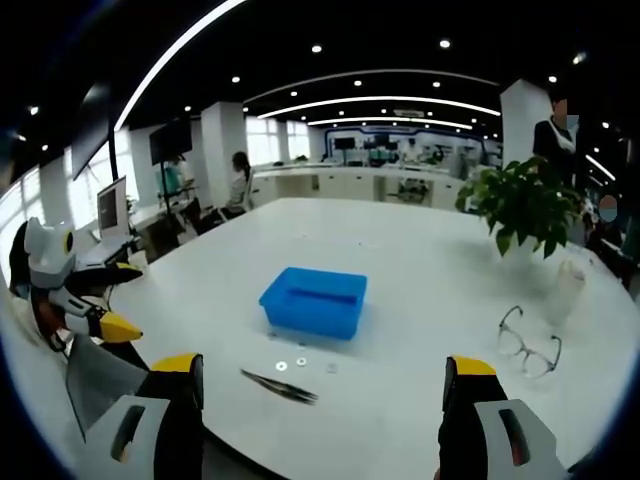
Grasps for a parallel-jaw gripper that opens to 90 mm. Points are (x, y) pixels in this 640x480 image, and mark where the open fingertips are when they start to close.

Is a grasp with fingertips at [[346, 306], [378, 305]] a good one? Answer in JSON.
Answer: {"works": true}

